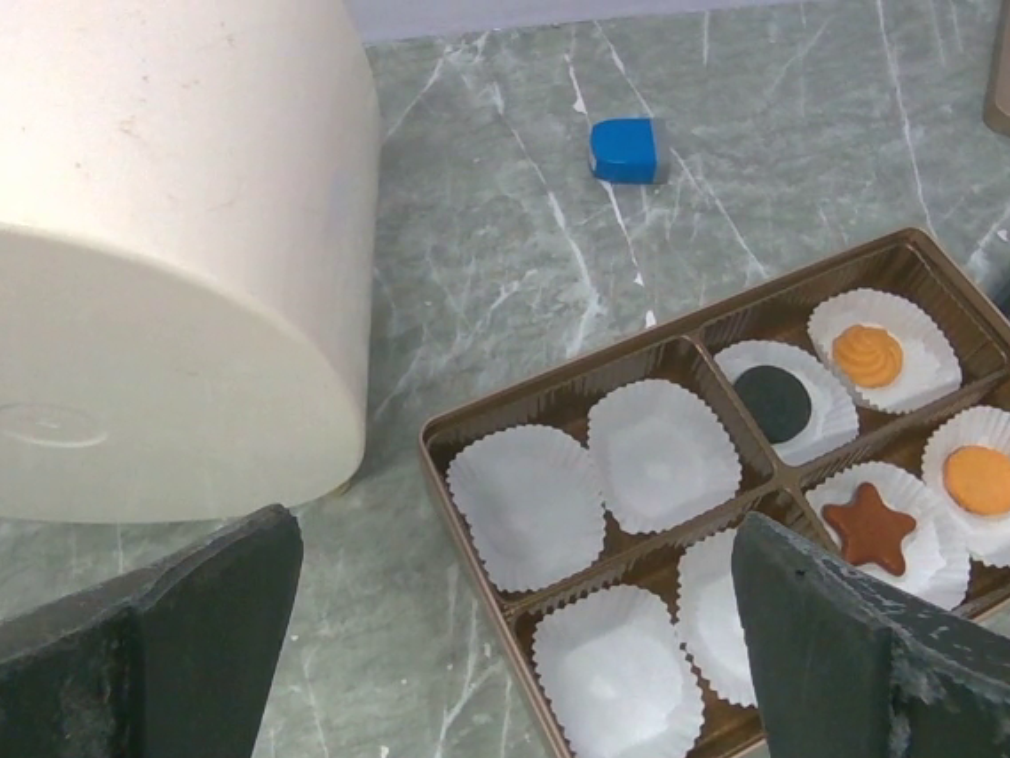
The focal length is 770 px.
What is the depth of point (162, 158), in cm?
21.6
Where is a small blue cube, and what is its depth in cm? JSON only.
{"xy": [627, 141], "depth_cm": 50.9}
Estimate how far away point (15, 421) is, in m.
0.28
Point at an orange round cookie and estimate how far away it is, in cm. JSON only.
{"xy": [982, 478], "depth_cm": 42.7}
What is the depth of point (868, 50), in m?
0.59
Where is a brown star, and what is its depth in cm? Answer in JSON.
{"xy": [874, 528], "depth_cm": 40.8}
